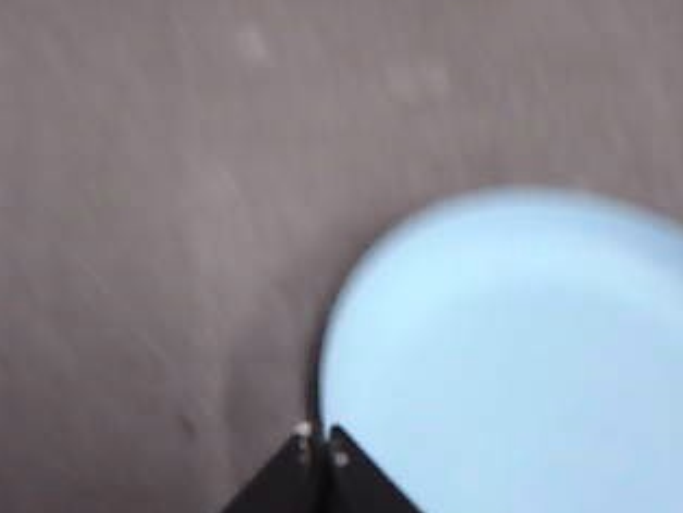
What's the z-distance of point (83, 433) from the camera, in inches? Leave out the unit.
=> 12.1
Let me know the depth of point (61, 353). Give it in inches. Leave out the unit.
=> 12.7
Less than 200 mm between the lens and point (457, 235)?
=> no
